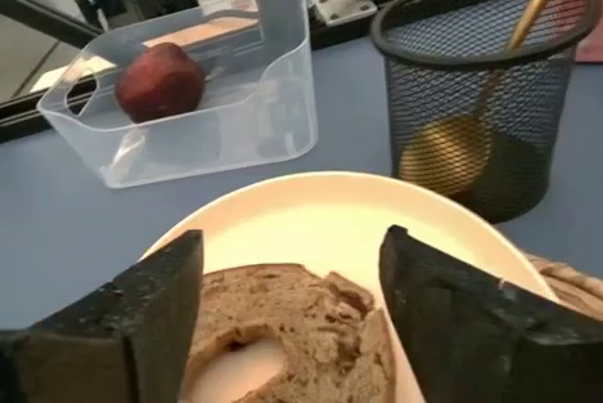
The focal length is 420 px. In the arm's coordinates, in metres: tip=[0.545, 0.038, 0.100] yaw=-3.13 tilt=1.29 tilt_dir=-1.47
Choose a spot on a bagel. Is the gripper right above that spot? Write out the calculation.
Bagel: at (284, 325)
Spot straight below the gripper: (331, 365)
Offset right in the picture ~ -0.016 m
Offset up in the picture ~ 0.018 m
Picture right, in the arm's axes = (cos(yaw), sin(yaw)) = (cos(-3.13), sin(-3.13)) = (-1.000, -0.012)
Picture up, in the arm's axes = (-sin(yaw), cos(yaw)) = (0.012, -1.000)
Move = offset right * picture right + offset up * picture up = -0.016 * (-1.000, -0.012) + 0.018 * (0.012, -1.000) = (0.016, -0.018) m
Goal = tip + move = (0.545, 0.038) + (0.016, -0.018) = (0.561, 0.020) m
Distance to move = sqrt(0.016**2 + (-0.018)**2) = 0.024 m
Lined up (within 0.02 m)? 0.024 >= 0.02, so no
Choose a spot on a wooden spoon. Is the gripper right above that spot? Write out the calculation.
Wooden spoon: at (450, 156)
Spot straight below the gripper: (331, 365)
Offset right in the picture ~ 0.071 m
Offset up in the picture ~ 0.083 m
Picture right, in the arm's axes = (cos(yaw), sin(yaw)) = (cos(-3.13), sin(-3.13)) = (-1.000, -0.012)
Picture up, in the arm's axes = (-sin(yaw), cos(yaw)) = (0.012, -1.000)
Move = offset right * picture right + offset up * picture up = 0.071 * (-1.000, -0.012) + 0.083 * (0.012, -1.000) = (-0.070, -0.084) m
Goal = tip + move = (0.545, 0.038) + (-0.070, -0.084) = (0.475, -0.046) m
Distance to move = sqrt((-0.070)**2 + (-0.084)**2) = 0.109 m
Lined up (within 0.02 m)? 0.109 >= 0.02, so no
